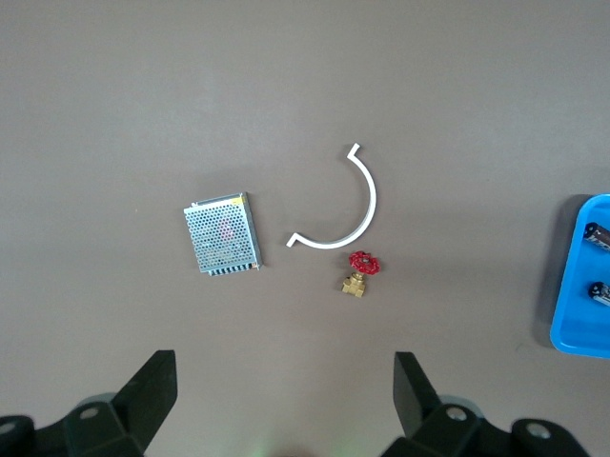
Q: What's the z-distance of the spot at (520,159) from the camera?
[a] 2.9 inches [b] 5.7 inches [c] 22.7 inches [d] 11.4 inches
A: c
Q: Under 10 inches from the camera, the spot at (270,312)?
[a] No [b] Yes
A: a
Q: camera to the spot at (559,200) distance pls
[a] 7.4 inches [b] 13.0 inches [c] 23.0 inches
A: c
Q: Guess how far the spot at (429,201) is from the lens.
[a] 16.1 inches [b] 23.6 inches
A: b
